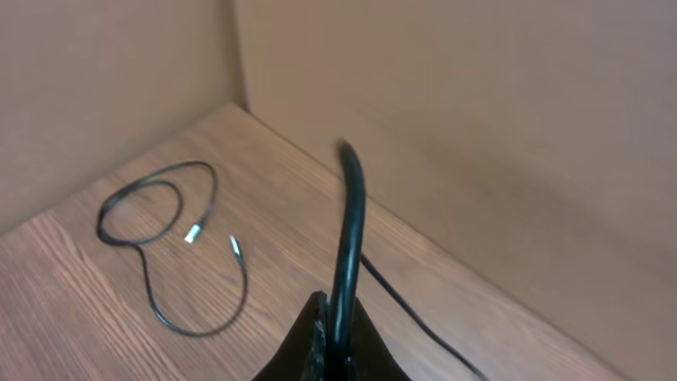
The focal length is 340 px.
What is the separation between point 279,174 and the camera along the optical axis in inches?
24.91

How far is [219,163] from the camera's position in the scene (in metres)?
0.639

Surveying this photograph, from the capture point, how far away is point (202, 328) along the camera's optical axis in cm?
46.2

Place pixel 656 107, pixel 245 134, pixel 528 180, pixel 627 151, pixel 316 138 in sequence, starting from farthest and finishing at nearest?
1. pixel 245 134
2. pixel 316 138
3. pixel 528 180
4. pixel 627 151
5. pixel 656 107

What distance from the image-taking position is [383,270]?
532 mm

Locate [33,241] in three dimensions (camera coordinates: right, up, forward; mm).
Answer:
(-469, -77, 521)

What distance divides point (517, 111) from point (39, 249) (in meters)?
0.678

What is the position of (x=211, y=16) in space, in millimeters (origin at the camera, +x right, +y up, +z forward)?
(-227, 308, 601)

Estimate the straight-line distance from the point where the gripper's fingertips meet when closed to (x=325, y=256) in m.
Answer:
0.449

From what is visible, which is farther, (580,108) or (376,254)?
(376,254)

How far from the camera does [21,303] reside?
1.527 ft

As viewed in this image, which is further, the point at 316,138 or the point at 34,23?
the point at 316,138

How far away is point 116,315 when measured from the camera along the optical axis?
0.464 meters

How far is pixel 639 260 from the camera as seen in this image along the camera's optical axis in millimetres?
355

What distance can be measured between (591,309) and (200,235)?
56.0 cm

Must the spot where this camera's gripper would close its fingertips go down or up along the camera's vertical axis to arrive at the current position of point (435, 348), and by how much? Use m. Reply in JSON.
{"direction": "down", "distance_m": 0.181}

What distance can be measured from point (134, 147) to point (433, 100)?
1.778 ft

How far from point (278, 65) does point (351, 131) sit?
0.557 ft

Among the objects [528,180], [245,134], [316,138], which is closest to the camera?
[528,180]

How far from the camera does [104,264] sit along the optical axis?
19.97 inches

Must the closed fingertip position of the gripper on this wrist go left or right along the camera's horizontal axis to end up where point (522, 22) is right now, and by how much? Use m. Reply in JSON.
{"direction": "right", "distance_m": 0.162}

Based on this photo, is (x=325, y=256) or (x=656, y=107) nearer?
(x=656, y=107)

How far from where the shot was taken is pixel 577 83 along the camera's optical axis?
0.984 feet

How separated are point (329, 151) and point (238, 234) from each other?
0.211 meters

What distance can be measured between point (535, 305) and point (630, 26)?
37.8cm

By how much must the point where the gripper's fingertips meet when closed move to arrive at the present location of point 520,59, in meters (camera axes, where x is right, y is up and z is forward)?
(0.170, 0.157, 0.224)

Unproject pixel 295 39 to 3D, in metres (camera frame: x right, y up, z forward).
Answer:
(-0.066, 0.227, 0.513)
